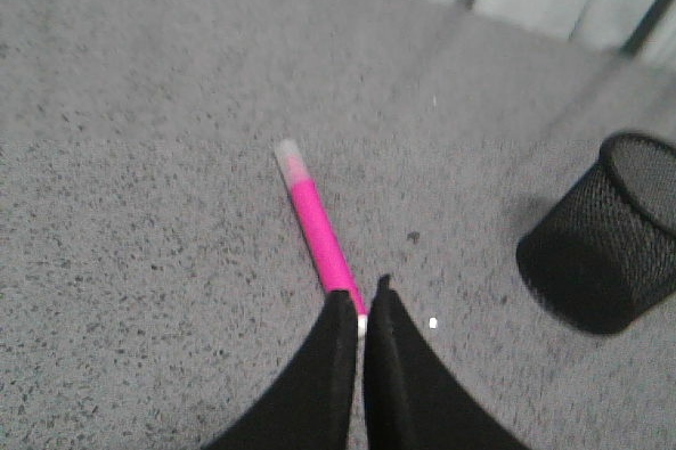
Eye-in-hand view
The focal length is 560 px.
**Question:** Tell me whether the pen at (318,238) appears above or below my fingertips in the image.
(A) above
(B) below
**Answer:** (A)

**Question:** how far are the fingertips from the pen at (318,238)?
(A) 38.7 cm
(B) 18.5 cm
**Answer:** (B)

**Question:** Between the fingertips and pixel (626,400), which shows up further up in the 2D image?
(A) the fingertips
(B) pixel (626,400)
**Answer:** (A)

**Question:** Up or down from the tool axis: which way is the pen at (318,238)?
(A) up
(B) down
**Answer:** (B)

